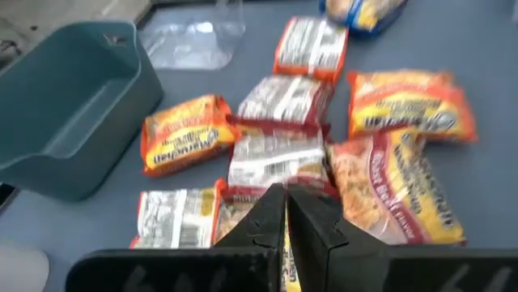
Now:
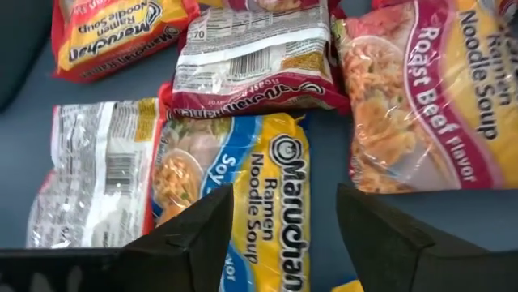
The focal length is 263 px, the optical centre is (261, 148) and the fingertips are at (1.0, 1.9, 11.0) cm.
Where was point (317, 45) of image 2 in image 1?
[318, 159]
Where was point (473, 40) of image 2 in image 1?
[401, 159]
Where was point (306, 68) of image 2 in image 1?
[312, 172]
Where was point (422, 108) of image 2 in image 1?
[379, 195]
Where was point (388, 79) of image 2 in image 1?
[359, 179]
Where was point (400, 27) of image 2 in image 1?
[363, 151]
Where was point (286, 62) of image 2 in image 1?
[300, 168]
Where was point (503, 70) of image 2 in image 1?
[418, 175]
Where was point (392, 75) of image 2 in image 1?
[361, 177]
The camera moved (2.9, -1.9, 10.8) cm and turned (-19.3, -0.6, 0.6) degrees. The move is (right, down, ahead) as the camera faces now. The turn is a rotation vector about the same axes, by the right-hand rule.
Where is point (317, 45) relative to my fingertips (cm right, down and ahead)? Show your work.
Match in image 1: (318, 159)
Lens distortion: small
Corrected for the turn = (318, 159) rotated by (19.3, 0.6, -0.6) degrees = (323, 67)
Shift in y = 67 - 45 = 22 px
Pixels from centre = 67 - 148 = -81 px
Depth = (focal length · move down - pixels from centre · move ahead) / shift = (263 · (-1.9) - (-81) · 10.8) / 22 = (-499.7 - (-874.8)) / 22 = 375.1 / 22 = 17.1 cm
Right of the camera = (x - centre x) · depth / focal length = (317 - 261) · 17.1 / 263 = 3.6 cm
Down from the camera = (y - centre y) · depth / focal length = (45 - 148) · 17.1 / 263 = -6.7 cm
From the fingertips = (right, down, depth) - fingertips = (3.6, -6.7, 17.1) - (1.0, 1.9, 11.0) = (2.6, -8.6, 6.1) cm
If I closed now, would that point be between the fingertips? no
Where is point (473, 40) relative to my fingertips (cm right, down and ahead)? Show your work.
Match in image 1: (401, 159)
Lens distortion: small
Corrected for the turn = (401, 159) rotated by (19.3, 0.6, -0.6) degrees = (411, 66)
Shift in x = 411 - 473 = -62 px
Pixels from centre = 411 - 261 = 150 px
Depth = (focal length · move right - pixels from centre · move ahead) / shift = (263 · 2.9 - 150 · 10.8) / (-62) = (762.7 - 1620) / (-62) = -857.3 / (-62) = 13.8 cm
Right of the camera ≈ 11.3 cm
Down from the camera ≈ -5.7 cm
From the fingertips = (right, down, depth) - fingertips = (11.3, -5.7, 13.8) - (1.0, 1.9, 11.0) = (10.3, -7.6, 2.8) cm
If I closed now, would that point be between the fingertips? no
